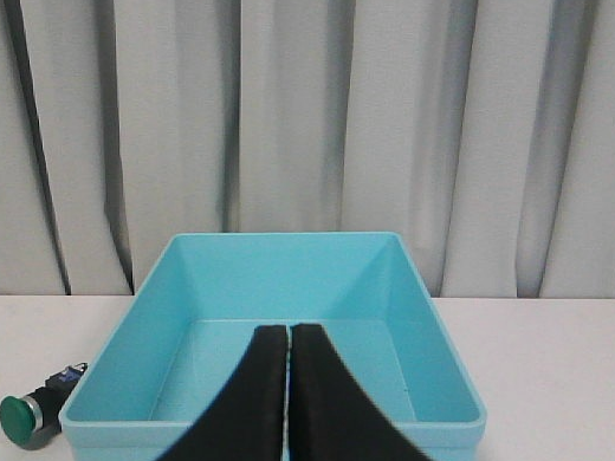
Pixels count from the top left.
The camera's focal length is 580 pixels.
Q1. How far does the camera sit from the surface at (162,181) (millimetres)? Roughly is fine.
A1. The surface at (162,181) sits about 617 mm away.

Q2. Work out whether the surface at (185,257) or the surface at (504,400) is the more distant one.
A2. The surface at (185,257) is deeper.

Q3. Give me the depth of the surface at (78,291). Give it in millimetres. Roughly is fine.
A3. Around 674 mm.

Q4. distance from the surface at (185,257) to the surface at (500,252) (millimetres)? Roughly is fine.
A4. roughly 356 mm

